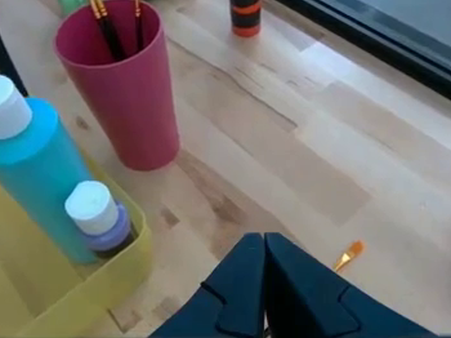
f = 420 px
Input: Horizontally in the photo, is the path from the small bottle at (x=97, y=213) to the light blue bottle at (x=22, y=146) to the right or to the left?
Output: left
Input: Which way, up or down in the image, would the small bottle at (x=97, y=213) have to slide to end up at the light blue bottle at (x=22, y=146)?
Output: up
